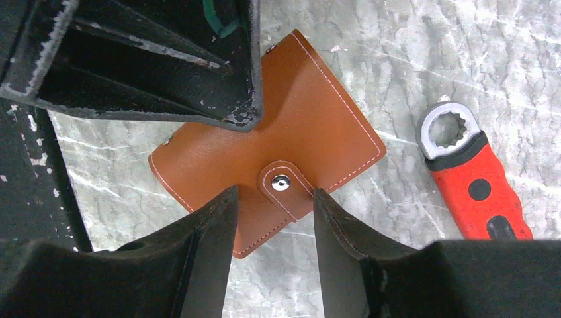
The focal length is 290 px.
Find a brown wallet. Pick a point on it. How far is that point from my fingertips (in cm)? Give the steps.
Where the fingertips would meet: pixel (274, 193), depth ≈ 14.9 cm
Brown wallet: pixel (312, 145), depth ≈ 14.4 cm
Forward = object depth - fingertip depth = 14.4 - 14.9 = -0.5 cm
Right of the fingertips ≈ 1.9 cm
Down from the fingertips ≈ -2.5 cm
Total distance = √(forward² + right² + down²) = √((-0.5)² + 1.9² + (-2.5)²) = 3.2 cm
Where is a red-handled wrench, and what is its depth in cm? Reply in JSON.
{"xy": [481, 200], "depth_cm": 16.4}
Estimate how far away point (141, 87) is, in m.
0.088
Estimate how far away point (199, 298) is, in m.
0.082
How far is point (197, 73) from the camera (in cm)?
9.4
